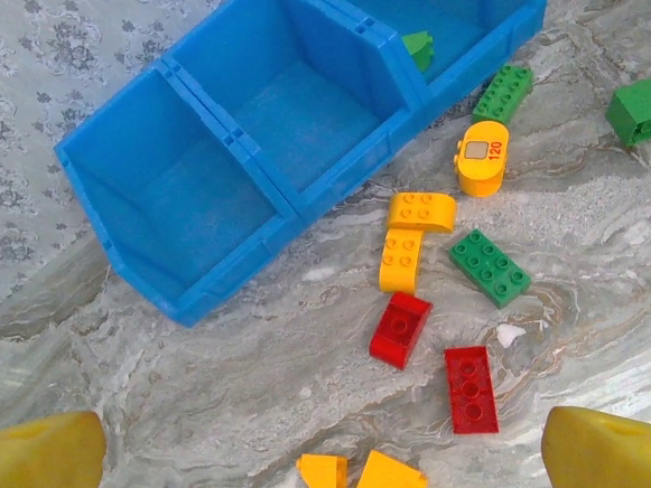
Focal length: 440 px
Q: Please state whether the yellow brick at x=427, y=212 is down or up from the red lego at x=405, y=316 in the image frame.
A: up
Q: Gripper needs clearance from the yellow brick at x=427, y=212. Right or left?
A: left
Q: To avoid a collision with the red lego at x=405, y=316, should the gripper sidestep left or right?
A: left
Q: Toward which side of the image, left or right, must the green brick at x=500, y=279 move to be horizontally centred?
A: left
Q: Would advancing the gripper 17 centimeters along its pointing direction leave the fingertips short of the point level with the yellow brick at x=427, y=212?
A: yep
